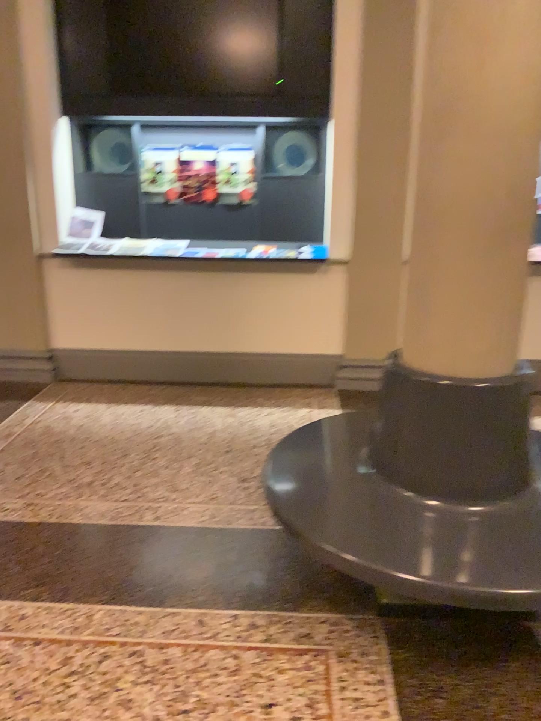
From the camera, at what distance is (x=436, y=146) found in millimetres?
1828

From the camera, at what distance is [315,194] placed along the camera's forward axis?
466 cm

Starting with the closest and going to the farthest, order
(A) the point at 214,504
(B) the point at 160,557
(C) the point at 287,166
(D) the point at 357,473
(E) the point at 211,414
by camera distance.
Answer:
(D) the point at 357,473, (B) the point at 160,557, (A) the point at 214,504, (E) the point at 211,414, (C) the point at 287,166

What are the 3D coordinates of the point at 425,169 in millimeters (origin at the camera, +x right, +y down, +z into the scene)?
(487, -573, 1868)

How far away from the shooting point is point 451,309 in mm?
1937

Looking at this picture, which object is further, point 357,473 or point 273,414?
point 273,414

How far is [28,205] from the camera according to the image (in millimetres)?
4379

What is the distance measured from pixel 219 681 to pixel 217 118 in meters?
3.77

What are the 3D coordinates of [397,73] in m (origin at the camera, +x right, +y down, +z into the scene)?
(0.86, -1.87, 4.01)

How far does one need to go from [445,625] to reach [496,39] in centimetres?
186

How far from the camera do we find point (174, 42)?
427cm

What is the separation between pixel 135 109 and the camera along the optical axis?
4383 millimetres

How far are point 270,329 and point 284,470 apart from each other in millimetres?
2427

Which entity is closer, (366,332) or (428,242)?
(428,242)

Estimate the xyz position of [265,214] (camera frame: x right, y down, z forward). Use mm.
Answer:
(-35, -1084, 4688)

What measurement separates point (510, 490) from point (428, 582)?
0.58 meters

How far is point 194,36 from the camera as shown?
4.26m

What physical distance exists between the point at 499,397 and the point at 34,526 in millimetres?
2005

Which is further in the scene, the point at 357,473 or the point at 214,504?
the point at 214,504

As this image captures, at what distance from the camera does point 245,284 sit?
452 cm

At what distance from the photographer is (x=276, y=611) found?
6.93 ft

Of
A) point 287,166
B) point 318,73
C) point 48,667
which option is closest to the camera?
point 48,667

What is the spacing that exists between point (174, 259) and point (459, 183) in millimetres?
2976
